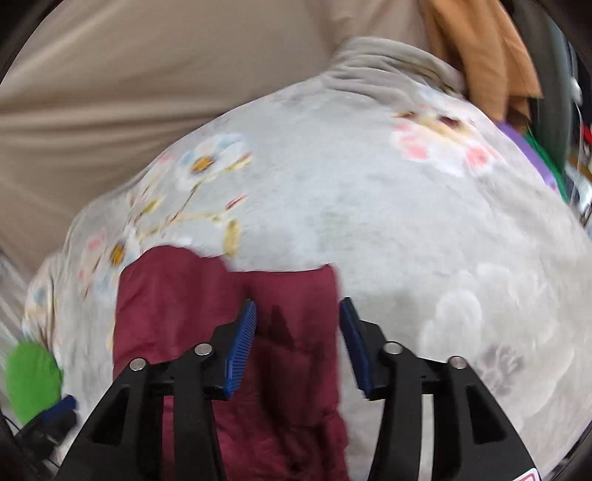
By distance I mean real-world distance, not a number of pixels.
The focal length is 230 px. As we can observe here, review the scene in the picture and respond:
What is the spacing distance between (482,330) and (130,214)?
2.877 ft

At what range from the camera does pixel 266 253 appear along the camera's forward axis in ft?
1.09

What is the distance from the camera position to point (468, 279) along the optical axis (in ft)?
0.70

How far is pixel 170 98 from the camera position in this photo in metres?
0.47

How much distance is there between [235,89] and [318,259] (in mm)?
590

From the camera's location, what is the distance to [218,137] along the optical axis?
0.55 meters

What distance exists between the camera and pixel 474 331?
0.603ft

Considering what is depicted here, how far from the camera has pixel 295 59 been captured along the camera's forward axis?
1.661ft

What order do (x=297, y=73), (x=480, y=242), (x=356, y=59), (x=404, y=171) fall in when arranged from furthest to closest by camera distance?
1. (x=297, y=73)
2. (x=356, y=59)
3. (x=404, y=171)
4. (x=480, y=242)

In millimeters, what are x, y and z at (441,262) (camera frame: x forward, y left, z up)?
(234, -172, -17)

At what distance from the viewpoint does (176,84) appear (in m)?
0.44

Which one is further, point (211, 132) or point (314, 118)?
point (211, 132)

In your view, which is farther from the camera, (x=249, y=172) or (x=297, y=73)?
(x=297, y=73)

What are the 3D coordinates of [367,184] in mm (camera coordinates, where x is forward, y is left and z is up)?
(329, -105, 98)

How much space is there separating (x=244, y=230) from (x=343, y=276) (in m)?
0.19

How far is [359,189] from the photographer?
12.94 inches

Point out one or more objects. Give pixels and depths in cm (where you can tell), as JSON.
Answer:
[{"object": "blanket", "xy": [407, 222], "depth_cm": 27.8}, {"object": "jacket", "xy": [222, 314]}]

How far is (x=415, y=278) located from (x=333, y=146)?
284mm
